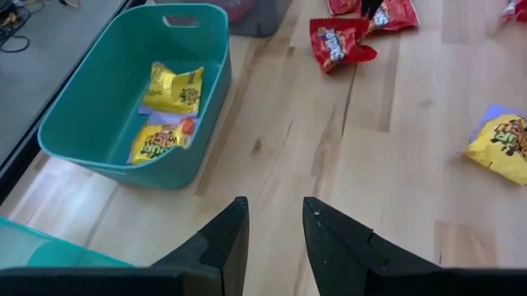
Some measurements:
Q1. To get closer to the yellow packet at (173, 94), which way should the gripper slide sideways in the camera's view, left or right?
A1. left

Q2. To centre the yellow packet at (173, 94) in the shot, which way should the camera pan, right or left?
A2. left

